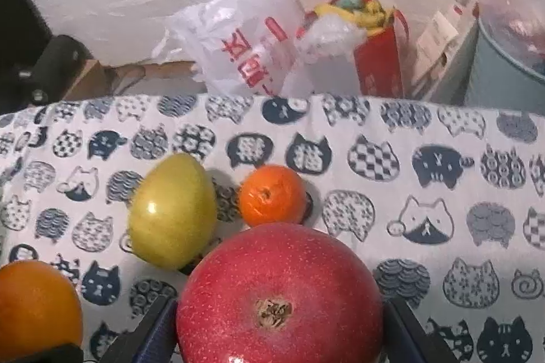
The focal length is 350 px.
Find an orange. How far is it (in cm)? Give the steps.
Location: (273, 192)
Endpoints: (238, 197), (306, 192)
Size in the image = √((306 - 238)² + (197 - 192)²) = 68 px
Physical size ≈ 4.5 cm
Depth = focal length · physical size / size in the image = 350 · 4.5 / 68 = 23.2 cm
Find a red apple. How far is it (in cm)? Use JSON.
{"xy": [279, 321], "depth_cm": 8.7}
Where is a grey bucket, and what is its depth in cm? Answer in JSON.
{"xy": [503, 83], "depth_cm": 47.4}
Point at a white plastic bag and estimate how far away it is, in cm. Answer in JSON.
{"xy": [238, 37], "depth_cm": 61.7}
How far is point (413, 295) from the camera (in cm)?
21.9
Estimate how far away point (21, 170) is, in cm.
29.6
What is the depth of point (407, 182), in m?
0.246
